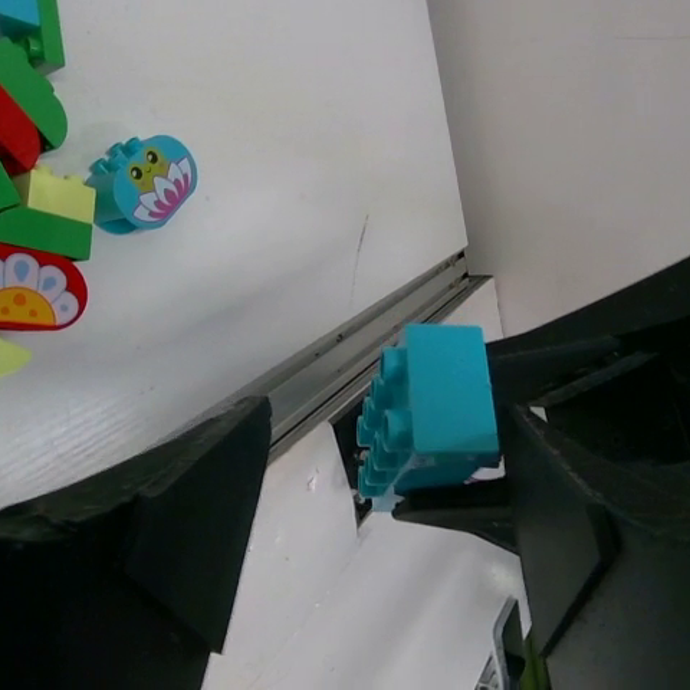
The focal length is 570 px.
Question: Poking the green lego located at x=33, y=229 so it drifts away from the teal-blue lego located at x=426, y=424: left or right side, as the camera sees it?
Answer: right

Question: If a sensor reports each object's distance from the lens in meters, which reading would be higher, the green lego located at x=33, y=229 or the teal-blue lego located at x=426, y=424?
Answer: the green lego

Question: When rendering a z-buffer whose values increase with distance from the camera, which has the smaller value, the green lego located at x=33, y=229 or the teal-blue lego located at x=426, y=424?
Answer: the teal-blue lego

Question: Shove the green lego located at x=33, y=229 away from the teal-blue lego located at x=426, y=424: does it go right or left in this picture?
Answer: left

